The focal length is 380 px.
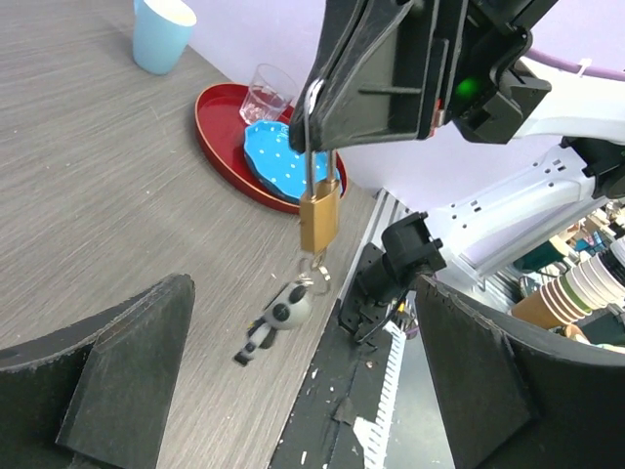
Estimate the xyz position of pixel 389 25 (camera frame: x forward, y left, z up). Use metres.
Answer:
(0.158, -0.032, 0.088)

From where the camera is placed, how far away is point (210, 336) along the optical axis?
16.41 inches

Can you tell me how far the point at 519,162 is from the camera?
0.73 m

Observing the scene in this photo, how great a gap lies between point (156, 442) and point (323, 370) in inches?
14.98

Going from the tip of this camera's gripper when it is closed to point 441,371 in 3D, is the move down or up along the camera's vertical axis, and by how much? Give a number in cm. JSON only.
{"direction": "down", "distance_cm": 2.5}

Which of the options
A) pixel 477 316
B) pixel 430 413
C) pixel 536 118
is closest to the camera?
pixel 477 316

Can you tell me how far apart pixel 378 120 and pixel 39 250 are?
0.36 metres

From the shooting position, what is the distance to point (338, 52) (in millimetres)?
161

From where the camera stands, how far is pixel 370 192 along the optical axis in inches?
33.68

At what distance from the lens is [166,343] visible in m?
0.12

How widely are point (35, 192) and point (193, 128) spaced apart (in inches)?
10.45

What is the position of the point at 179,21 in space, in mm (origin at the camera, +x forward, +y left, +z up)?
(604, 214, 343)

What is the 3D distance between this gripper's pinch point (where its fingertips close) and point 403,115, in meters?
0.10

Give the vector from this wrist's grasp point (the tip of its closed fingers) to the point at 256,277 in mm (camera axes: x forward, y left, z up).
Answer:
(353, 71, -36)

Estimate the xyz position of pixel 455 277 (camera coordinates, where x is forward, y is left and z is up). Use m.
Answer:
(0.801, -0.298, -0.085)

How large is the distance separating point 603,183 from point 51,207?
24.07 inches

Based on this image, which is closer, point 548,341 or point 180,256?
point 548,341

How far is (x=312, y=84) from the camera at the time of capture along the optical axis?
15.2 cm

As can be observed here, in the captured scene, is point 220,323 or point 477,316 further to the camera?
point 220,323

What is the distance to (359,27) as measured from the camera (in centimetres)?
16.2

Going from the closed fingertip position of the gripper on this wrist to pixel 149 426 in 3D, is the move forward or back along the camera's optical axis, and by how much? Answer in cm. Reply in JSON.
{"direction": "back", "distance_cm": 4.1}

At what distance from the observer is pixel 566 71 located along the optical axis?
0.33 meters

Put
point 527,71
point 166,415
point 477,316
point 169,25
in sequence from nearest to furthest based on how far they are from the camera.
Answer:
point 477,316 < point 166,415 < point 527,71 < point 169,25

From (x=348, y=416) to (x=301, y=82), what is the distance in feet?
2.02

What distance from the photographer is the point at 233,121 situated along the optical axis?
0.68 metres

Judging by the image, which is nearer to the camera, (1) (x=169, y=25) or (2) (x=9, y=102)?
(2) (x=9, y=102)

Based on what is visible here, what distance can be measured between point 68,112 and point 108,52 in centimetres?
17.8
